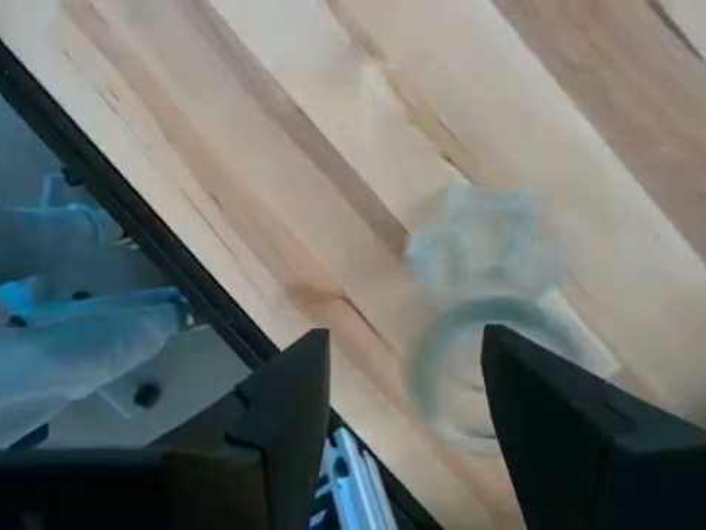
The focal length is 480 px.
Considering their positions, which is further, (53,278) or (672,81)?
(53,278)

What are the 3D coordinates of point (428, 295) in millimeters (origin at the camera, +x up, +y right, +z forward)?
(-15, 37, 231)

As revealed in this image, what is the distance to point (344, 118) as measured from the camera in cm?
21.7

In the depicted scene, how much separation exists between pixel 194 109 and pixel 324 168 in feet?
0.230

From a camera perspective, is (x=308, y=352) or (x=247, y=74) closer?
(x=308, y=352)

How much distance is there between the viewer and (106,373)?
92.0 cm

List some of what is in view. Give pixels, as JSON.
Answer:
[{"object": "blurred clear glass vase", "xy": [481, 324]}]

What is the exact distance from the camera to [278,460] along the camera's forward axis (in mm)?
63

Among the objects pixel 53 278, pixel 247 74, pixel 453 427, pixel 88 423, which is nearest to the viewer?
pixel 247 74

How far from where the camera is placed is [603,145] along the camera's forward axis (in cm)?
19.5

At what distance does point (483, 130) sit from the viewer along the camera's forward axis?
8.06 inches

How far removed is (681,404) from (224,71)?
0.263 metres

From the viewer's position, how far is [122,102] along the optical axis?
24.1 cm

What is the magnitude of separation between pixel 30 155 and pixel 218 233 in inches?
52.52

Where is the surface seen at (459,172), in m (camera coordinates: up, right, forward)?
(0.041, 0.047, 0.212)

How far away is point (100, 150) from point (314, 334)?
0.694ft

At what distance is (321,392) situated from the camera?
0.294 ft

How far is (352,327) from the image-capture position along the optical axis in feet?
0.803
